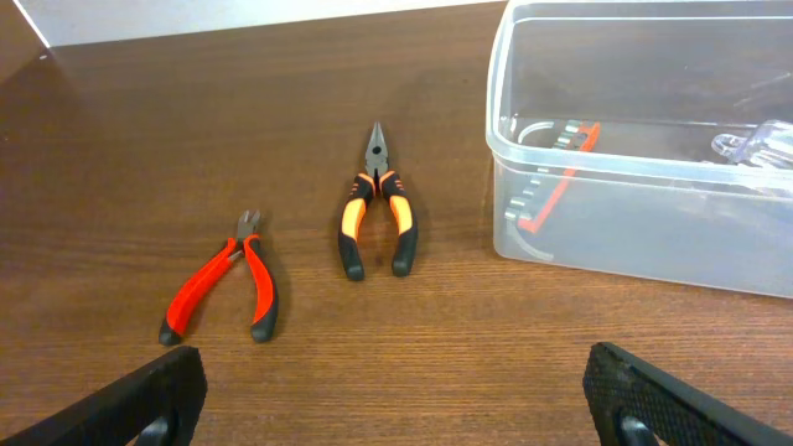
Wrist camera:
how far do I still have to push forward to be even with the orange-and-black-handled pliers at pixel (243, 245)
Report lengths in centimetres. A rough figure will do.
Looks like 18 centimetres.
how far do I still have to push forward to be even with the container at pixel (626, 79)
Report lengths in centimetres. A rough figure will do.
Looks like 26 centimetres.
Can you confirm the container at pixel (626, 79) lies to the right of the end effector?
yes
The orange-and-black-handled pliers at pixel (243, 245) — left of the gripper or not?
yes
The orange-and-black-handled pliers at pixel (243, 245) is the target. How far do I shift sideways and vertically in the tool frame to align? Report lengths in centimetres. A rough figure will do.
You'd move 11 centimetres to the left and 7 centimetres down.
